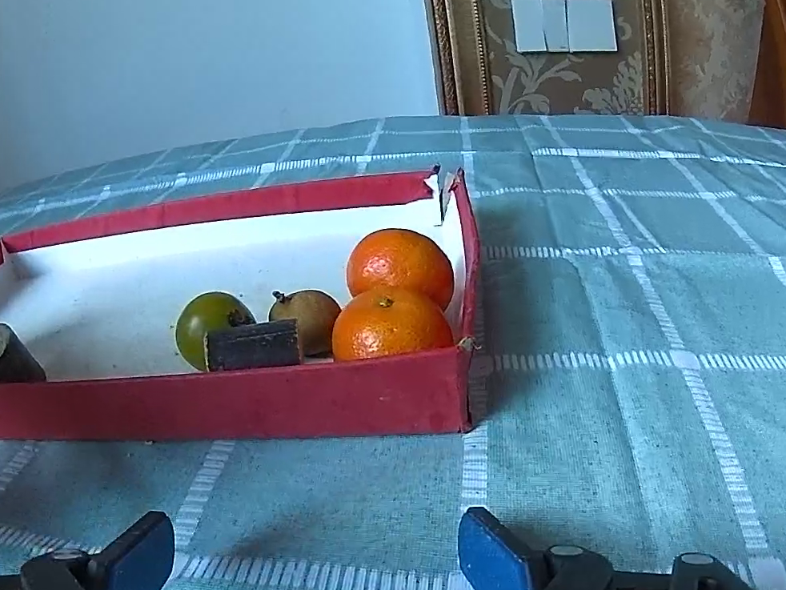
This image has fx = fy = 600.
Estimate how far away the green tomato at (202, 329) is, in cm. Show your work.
Real span ~ 3.2 cm
Edge pixels: (180, 352), (236, 298)
Span in pixels = sqrt((236 - 180)**2 + (352 - 298)**2) = 78 px
Distance from the camera = focal length * real span / span in pixels = 600 * 3.2 / 78 = 24.6 cm
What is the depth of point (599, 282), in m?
0.268
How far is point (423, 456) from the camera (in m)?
0.195
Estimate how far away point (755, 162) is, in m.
0.404
